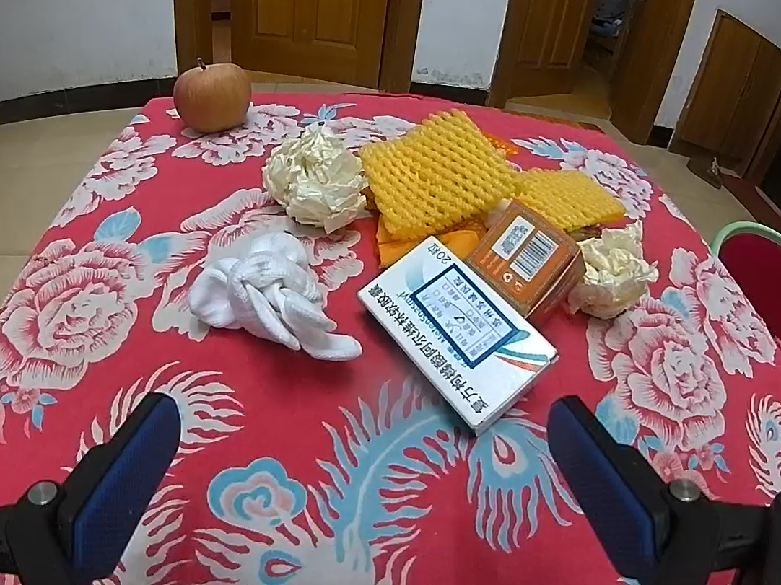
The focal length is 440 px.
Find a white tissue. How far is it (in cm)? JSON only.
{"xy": [313, 175], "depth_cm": 26.5}
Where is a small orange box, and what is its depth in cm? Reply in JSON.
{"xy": [530, 260], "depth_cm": 19.8}
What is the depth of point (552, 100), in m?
2.208
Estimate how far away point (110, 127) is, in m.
1.537
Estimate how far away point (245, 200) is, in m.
0.299
